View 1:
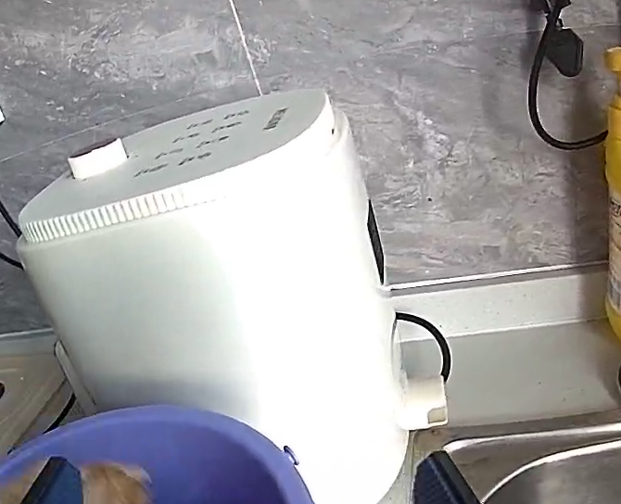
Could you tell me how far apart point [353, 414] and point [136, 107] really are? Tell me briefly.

The real-world distance between point [353, 414] and point [136, 107] is approximately 33.1cm.

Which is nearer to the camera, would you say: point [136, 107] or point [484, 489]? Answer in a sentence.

For point [136, 107] versus point [484, 489], closer to the camera is point [484, 489].

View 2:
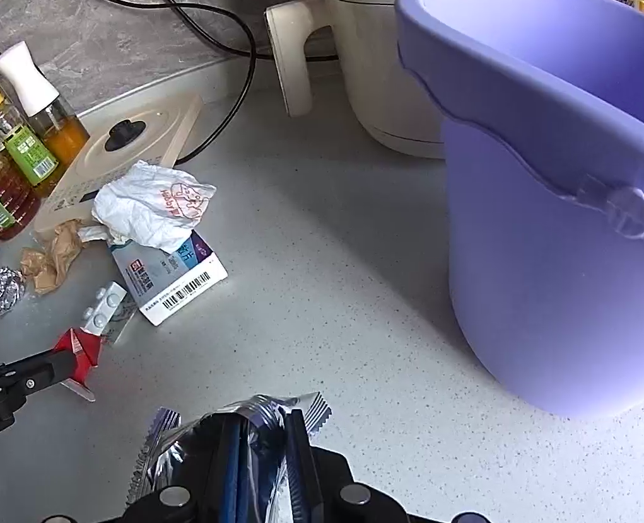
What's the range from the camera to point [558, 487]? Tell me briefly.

Point [558, 487] sits 14.4cm from the camera.

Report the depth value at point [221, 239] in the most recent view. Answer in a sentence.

Relative to the camera, point [221, 239] in the most recent view sits at a depth of 29.4cm.

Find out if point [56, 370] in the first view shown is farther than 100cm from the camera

nope

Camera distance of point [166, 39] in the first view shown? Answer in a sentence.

Point [166, 39] in the first view shown sits 45.1cm from the camera.

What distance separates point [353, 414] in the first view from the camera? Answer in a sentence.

Point [353, 414] in the first view has a depth from the camera of 32.3cm.

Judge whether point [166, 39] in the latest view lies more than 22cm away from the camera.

yep

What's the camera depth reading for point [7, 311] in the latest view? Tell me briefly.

Point [7, 311] in the latest view sits 29.8cm from the camera.

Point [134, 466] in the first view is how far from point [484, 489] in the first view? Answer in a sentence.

The Euclidean distance from point [484, 489] in the first view to point [134, 466] in the first view measures 24.2cm.

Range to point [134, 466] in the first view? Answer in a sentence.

Point [134, 466] in the first view has a depth from the camera of 26.0cm.

